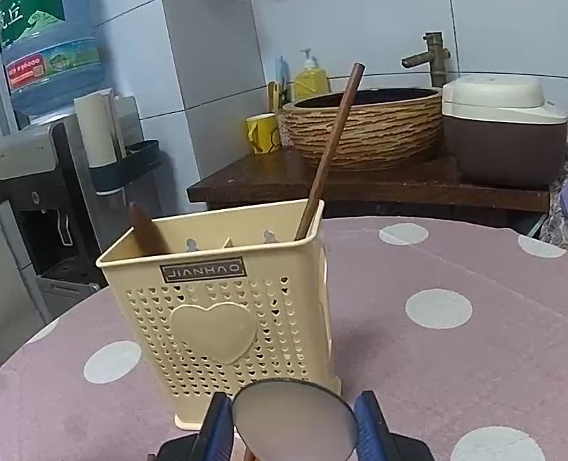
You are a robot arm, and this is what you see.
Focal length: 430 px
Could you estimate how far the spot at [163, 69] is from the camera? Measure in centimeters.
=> 99.6 cm or so.
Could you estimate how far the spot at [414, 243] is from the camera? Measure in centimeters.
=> 55.3 cm or so.
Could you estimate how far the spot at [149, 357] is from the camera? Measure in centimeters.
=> 28.9 cm or so.
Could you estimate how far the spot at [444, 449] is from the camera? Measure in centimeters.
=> 25.4 cm or so.
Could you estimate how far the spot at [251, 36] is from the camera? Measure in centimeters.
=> 124.7 cm or so.
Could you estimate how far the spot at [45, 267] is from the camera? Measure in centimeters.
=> 111.5 cm or so.
